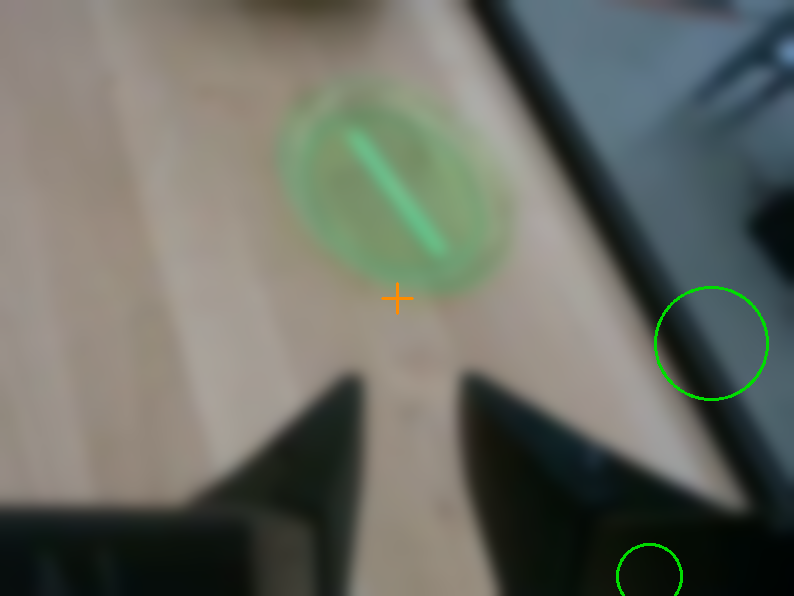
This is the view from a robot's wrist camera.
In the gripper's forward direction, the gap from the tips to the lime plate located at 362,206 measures 9 inches.
